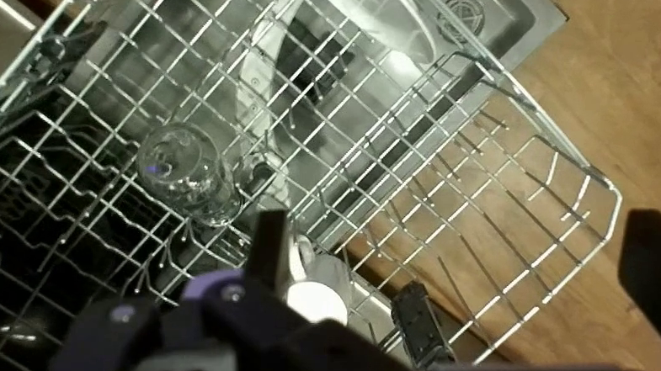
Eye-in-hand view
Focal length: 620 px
- What's the length of the vector from the point at <322, 280> to the point at <579, 112>? I need it in inches. Digits only.
= 34.5
- How far away does the point at <234, 132> sit from the point where this was shot? I need it in inches. Digits only.
= 29.0
- is the point at <146, 66> further away than 10 inches from cam
Yes or no?
= Yes
- What's the distance to the point at <69, 258> from the camera position? I need it in inches. Digits only.
= 29.5
